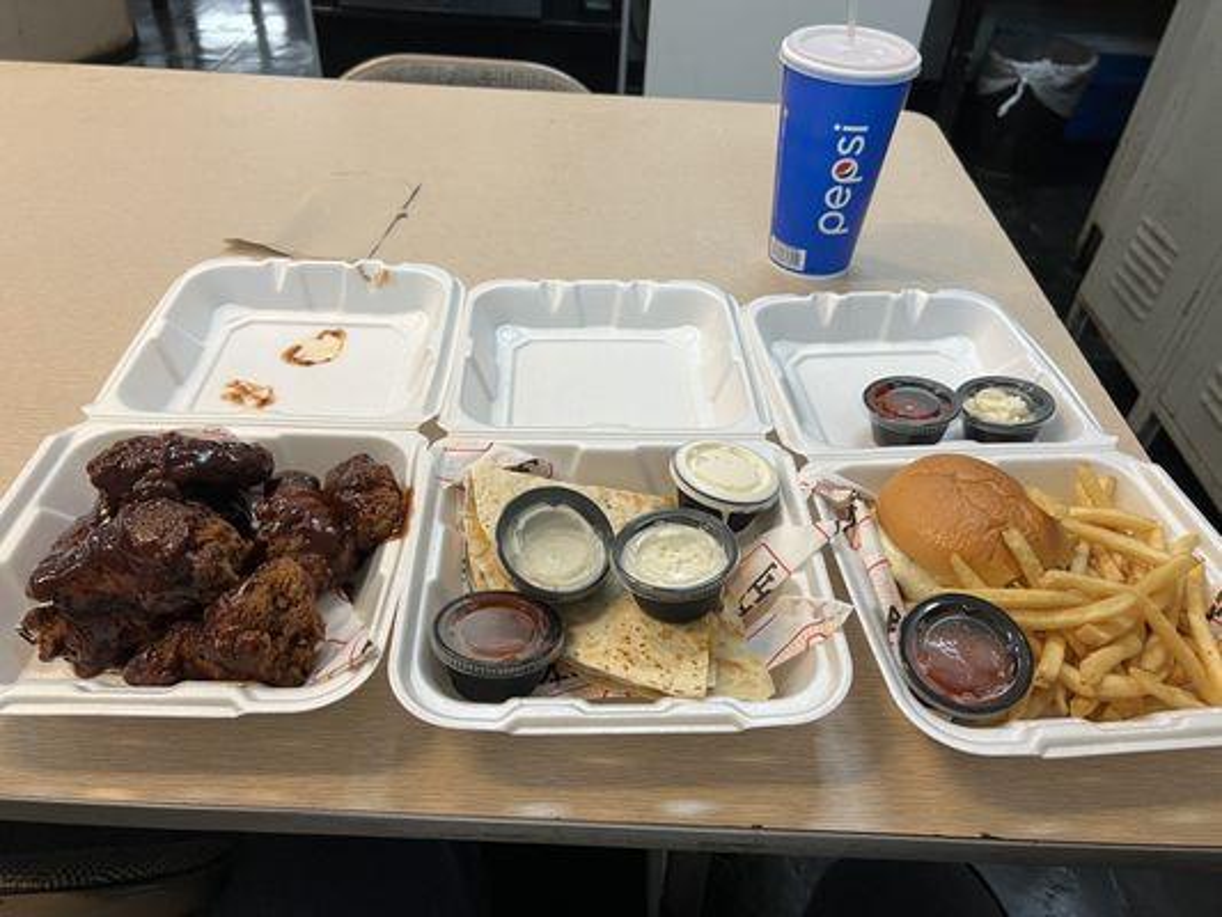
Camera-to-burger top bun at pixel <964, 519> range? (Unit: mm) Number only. 637
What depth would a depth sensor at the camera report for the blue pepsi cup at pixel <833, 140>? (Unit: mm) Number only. 820
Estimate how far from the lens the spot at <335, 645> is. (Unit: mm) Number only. 605
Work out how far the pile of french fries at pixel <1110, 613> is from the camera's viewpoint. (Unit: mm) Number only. 584
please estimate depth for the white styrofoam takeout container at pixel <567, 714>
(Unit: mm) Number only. 562
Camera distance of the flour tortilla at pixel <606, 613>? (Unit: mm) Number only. 611
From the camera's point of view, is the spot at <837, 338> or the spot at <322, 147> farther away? spot at <322, 147>
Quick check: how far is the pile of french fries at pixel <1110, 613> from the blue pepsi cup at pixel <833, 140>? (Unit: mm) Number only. 387
